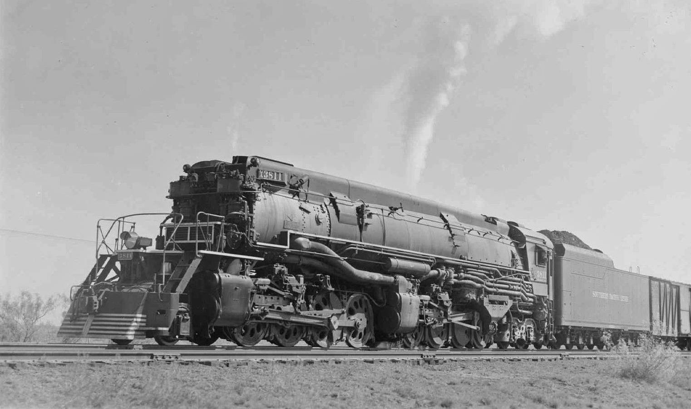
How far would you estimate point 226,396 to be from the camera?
9.54 metres

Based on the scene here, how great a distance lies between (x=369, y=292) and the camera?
1956cm

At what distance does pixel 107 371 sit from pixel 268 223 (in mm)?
6621

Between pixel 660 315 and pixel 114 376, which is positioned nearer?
pixel 114 376

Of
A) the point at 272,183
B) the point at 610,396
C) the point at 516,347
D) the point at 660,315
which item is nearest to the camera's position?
the point at 610,396

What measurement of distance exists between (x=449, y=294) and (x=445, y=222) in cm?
237

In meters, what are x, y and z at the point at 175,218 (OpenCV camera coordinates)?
(-4.29, 0.36, 16.81)

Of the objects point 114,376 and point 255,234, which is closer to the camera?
point 114,376

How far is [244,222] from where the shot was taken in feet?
51.6

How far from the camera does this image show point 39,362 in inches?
387

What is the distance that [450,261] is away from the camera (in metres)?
21.4

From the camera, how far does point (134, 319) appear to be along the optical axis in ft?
44.1

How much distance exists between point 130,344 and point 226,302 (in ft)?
7.14

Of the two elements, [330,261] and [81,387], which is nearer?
[81,387]

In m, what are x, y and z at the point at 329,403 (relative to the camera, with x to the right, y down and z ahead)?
(-0.23, 2.97, 9.94)

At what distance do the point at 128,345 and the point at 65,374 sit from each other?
4550 millimetres

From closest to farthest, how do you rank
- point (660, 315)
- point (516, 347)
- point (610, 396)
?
point (610, 396) → point (516, 347) → point (660, 315)

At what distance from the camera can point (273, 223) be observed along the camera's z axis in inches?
638

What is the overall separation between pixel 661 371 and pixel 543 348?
51.9 feet

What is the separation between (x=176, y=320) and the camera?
14375 millimetres

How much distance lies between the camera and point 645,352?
18.1 m

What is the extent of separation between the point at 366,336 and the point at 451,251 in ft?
14.4

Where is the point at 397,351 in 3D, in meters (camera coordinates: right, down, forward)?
(1.38, 3.89, 17.72)
